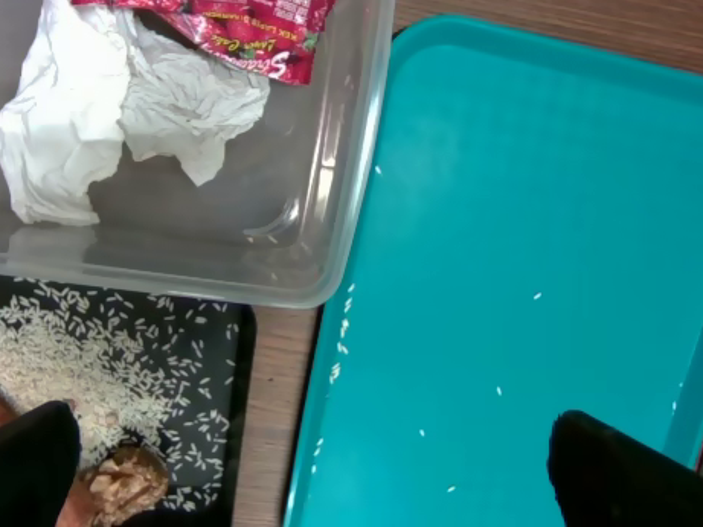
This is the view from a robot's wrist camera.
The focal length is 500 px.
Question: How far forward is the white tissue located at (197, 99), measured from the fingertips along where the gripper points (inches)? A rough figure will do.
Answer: 9 in

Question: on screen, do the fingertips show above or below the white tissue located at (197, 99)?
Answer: below

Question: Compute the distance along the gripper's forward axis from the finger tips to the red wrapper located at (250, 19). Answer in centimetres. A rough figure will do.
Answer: 24 cm

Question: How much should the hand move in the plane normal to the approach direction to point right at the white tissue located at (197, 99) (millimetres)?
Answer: left by 68 mm, up by 27 mm

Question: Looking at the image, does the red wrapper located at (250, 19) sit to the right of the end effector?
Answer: no

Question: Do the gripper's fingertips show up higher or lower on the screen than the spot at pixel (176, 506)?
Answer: higher

